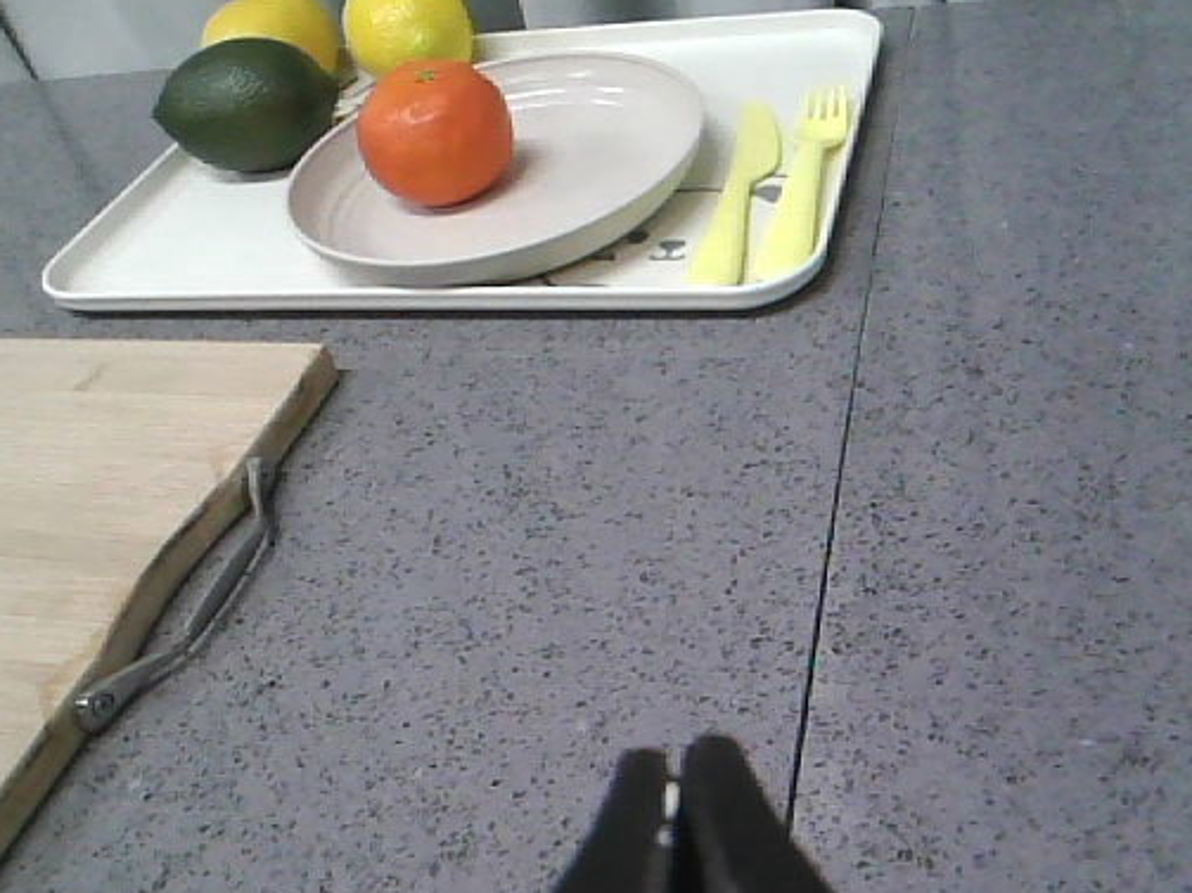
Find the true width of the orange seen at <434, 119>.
From the image, the width of the orange seen at <434, 119> is estimated at 2.8 in.
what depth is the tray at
The distance between the lens and the tray is 23.0 in.
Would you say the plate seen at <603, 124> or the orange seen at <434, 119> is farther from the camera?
Comparing how far the plate seen at <603, 124> and the orange seen at <434, 119> are from the camera, the farther is the plate.
